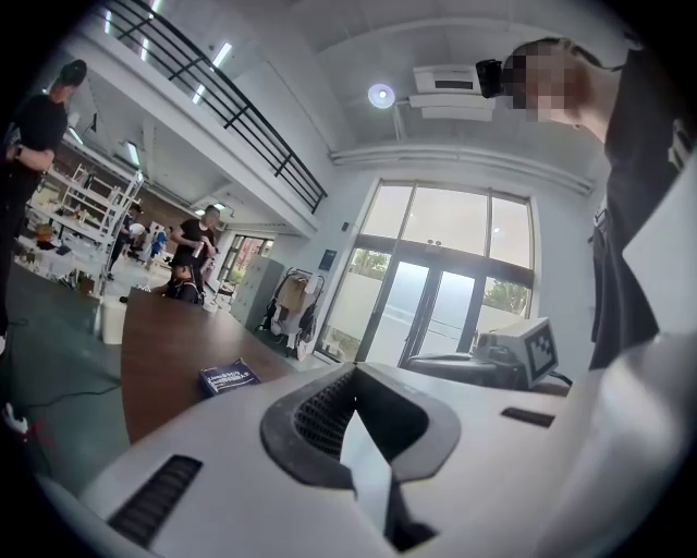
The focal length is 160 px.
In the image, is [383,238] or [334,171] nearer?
[383,238]

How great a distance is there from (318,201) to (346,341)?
3.373 metres

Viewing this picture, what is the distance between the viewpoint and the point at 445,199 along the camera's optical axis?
3049 millimetres

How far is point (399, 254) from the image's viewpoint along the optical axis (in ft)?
10.135

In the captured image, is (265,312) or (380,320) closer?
(380,320)

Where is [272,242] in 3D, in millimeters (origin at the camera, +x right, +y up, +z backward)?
(-2215, 1035, -4279)

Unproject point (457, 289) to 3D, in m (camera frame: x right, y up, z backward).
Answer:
(1.802, -0.170, -2.510)

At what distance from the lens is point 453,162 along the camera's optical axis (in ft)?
8.975

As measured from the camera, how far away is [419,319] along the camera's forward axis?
2.614 meters

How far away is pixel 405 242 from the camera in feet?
10.151

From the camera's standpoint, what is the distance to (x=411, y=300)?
2.781 metres

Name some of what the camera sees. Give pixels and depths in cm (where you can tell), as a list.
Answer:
- book (230, 378): 46.4 cm
- tabletop (164, 343)

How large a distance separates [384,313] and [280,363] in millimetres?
2294

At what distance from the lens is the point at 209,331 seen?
0.754 m

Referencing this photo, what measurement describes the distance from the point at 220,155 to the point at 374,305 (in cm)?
354.4

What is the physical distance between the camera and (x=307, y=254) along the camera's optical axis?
3.627 metres

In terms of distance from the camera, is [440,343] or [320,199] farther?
[320,199]

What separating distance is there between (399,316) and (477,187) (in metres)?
3.271
